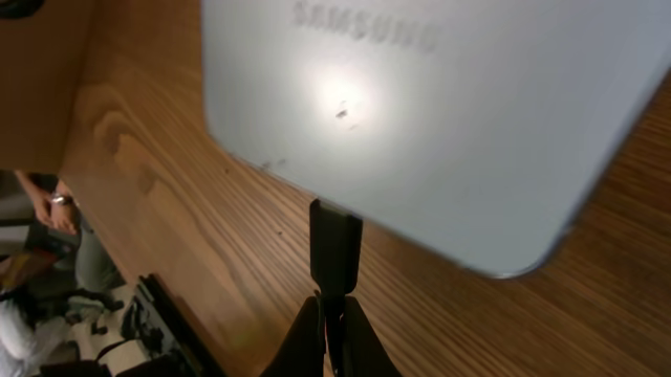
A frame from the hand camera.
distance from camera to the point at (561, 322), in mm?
202
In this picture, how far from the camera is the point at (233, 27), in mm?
63
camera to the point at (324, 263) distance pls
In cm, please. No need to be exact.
9
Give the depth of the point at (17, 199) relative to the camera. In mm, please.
1767
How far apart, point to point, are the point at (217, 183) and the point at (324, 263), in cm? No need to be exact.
33
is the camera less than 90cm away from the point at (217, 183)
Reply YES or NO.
YES
